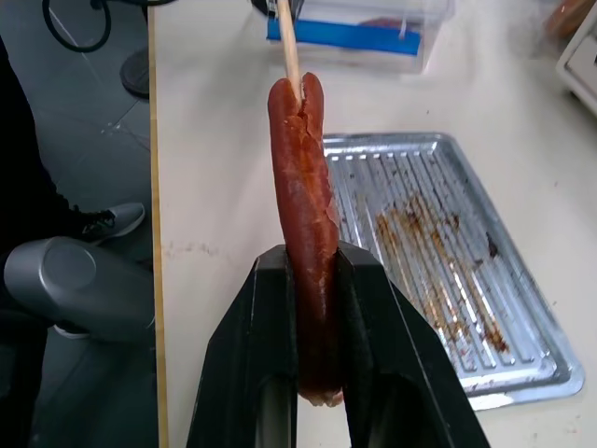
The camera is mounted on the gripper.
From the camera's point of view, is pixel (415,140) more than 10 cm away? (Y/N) Y.
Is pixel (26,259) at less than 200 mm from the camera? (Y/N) N.
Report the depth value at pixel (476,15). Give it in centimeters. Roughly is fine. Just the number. 44
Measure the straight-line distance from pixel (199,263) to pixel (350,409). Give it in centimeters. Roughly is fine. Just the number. 20
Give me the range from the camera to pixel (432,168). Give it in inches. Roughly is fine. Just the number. 12
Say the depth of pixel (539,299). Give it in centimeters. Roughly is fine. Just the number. 24
